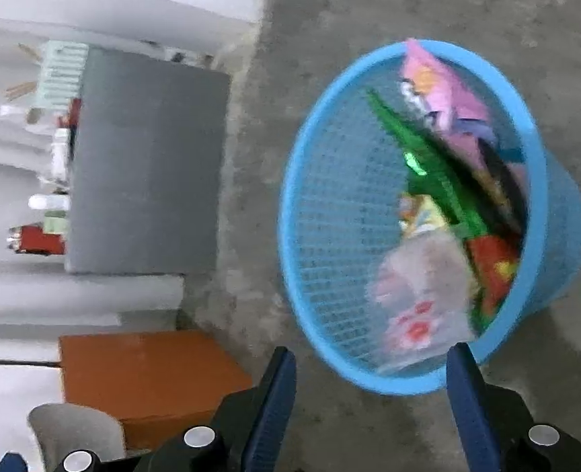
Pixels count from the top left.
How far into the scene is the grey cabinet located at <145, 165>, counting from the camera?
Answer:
0.974 meters
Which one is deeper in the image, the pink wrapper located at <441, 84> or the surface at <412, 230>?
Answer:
The surface at <412, 230>
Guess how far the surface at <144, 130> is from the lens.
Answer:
0.971 meters
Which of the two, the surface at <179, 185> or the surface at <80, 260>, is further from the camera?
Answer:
The surface at <179, 185>
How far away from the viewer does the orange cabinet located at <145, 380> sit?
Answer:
0.789 meters
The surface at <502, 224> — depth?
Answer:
0.213 meters
